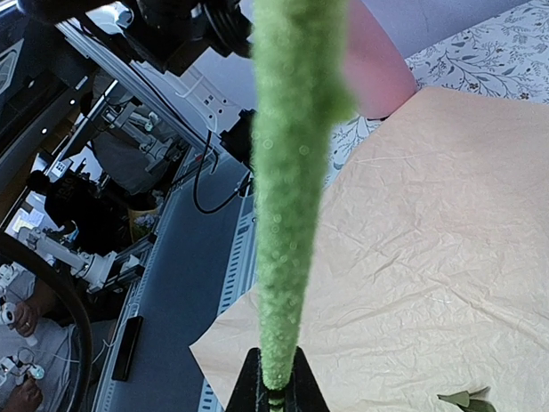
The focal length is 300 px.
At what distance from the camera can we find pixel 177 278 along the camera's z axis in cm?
62.2

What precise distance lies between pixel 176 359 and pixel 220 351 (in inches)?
6.15

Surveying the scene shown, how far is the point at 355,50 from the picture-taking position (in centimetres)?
38.7

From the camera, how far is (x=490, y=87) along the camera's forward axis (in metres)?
0.346

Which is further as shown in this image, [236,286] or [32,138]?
[32,138]

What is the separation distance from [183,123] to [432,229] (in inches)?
28.43

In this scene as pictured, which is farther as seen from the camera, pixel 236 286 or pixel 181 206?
pixel 181 206

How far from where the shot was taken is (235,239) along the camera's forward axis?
55.6cm

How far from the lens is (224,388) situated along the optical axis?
313mm

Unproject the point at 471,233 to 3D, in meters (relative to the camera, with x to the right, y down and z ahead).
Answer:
(0.199, 0.028, 0.262)

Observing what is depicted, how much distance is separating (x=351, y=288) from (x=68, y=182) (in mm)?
2808

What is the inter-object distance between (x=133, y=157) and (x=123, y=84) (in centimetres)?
77.3

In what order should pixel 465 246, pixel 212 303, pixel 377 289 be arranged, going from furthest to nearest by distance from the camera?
pixel 212 303 > pixel 377 289 > pixel 465 246

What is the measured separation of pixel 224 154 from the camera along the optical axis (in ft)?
2.840

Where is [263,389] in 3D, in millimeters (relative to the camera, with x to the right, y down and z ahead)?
(-3, 48, 69)

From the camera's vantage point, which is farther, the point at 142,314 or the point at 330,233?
the point at 142,314

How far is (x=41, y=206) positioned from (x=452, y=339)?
3.627m

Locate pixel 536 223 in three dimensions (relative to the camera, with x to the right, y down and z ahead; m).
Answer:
(0.254, 0.017, 0.217)

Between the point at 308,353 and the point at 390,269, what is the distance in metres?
0.131

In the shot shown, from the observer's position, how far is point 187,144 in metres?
1.304

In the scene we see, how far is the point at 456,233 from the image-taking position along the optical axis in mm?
273

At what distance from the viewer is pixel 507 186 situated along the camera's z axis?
258 mm

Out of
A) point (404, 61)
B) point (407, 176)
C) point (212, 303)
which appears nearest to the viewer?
point (407, 176)
